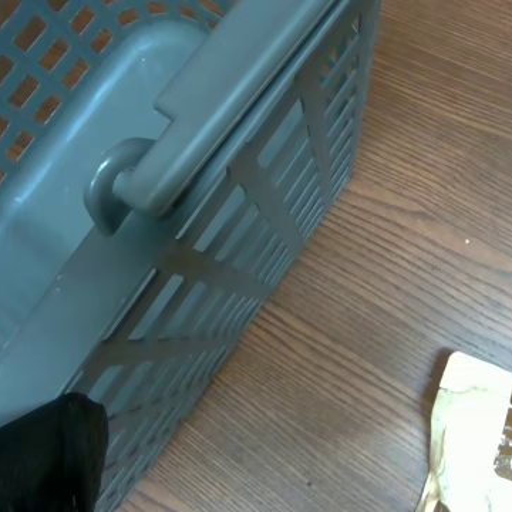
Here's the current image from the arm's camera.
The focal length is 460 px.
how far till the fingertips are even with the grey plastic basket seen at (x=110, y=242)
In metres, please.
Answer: 0.038
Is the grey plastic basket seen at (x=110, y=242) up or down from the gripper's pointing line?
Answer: up
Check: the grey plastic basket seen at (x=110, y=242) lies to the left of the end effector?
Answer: Yes
